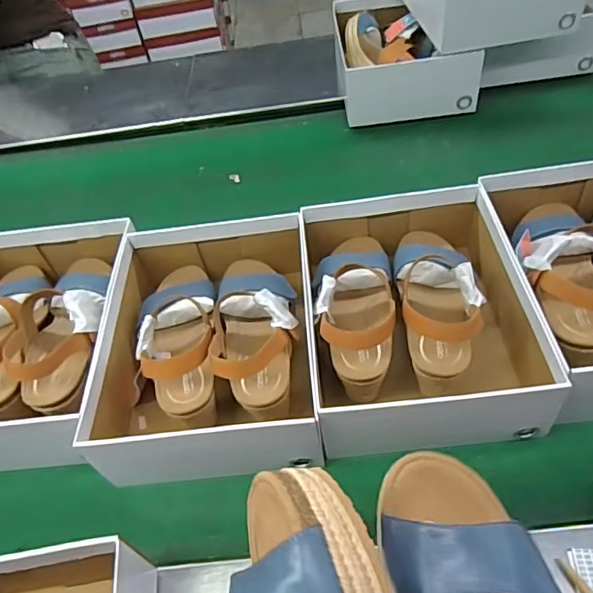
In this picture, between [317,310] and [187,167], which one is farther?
[187,167]

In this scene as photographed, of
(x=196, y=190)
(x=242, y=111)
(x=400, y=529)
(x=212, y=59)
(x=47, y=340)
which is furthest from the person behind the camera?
(x=212, y=59)

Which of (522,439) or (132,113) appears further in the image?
(132,113)

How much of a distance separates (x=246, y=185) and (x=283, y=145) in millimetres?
113

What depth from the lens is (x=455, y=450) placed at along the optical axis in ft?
1.721

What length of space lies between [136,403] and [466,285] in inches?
16.05

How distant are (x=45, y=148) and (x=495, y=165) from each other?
0.877 m

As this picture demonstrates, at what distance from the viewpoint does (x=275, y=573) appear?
23.2 cm

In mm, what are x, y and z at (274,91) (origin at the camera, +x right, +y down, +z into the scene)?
(-48, -442, 1104)

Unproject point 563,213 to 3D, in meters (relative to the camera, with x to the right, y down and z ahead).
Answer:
(0.358, -0.111, 0.687)

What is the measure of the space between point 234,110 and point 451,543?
981 mm

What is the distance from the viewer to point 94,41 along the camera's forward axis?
1977 millimetres

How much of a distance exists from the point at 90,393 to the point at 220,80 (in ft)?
2.810

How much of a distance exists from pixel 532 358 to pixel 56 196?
91.6 cm

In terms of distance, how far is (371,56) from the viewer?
3.195 ft

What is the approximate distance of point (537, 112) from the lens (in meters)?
0.928

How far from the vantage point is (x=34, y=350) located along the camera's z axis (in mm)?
599

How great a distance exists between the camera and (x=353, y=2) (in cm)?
103.6

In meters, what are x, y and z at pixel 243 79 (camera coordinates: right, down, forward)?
(-0.118, -0.485, 1.144)

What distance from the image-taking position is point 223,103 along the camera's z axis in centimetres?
110.0

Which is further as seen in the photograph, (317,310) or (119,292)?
(119,292)

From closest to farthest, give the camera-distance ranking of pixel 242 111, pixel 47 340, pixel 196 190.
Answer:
pixel 47 340 < pixel 196 190 < pixel 242 111

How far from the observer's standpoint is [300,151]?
0.943 m
